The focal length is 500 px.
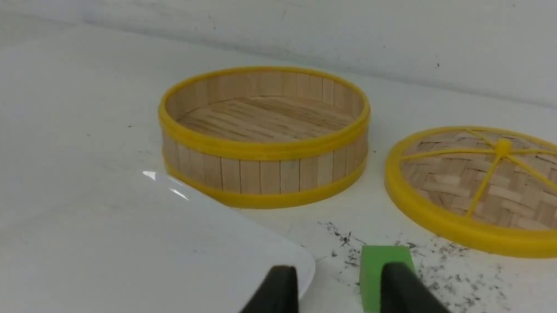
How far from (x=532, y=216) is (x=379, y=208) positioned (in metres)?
0.13

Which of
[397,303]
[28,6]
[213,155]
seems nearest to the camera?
[397,303]

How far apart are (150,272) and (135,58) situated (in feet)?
1.82

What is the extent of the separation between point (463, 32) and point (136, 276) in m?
0.55

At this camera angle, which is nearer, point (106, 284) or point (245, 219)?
point (106, 284)

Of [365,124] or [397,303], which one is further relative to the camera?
[365,124]

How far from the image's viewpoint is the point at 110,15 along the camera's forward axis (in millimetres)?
1031

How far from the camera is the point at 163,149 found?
1.699 feet

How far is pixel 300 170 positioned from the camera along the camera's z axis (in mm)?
455

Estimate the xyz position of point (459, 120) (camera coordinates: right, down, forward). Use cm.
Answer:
(23.5, -4.8, 63.9)

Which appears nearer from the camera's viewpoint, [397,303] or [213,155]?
[397,303]

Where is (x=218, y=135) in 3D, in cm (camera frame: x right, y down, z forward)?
(-6.3, -2.2, 54.0)

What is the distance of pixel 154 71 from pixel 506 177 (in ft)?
1.84

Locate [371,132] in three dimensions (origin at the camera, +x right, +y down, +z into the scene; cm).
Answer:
(11.5, -3.0, 61.4)

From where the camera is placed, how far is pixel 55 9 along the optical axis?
43.50 inches

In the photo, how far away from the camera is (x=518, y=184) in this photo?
0.44 meters

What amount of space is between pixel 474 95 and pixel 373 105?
6.13 inches

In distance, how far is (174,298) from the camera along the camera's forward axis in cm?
36.7

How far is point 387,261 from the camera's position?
347 mm

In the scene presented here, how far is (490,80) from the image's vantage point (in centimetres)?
70.1

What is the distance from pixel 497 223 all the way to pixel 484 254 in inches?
1.10

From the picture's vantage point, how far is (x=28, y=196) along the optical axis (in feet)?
1.62

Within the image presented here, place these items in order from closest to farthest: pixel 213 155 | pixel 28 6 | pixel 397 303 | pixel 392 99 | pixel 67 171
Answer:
1. pixel 397 303
2. pixel 213 155
3. pixel 67 171
4. pixel 392 99
5. pixel 28 6
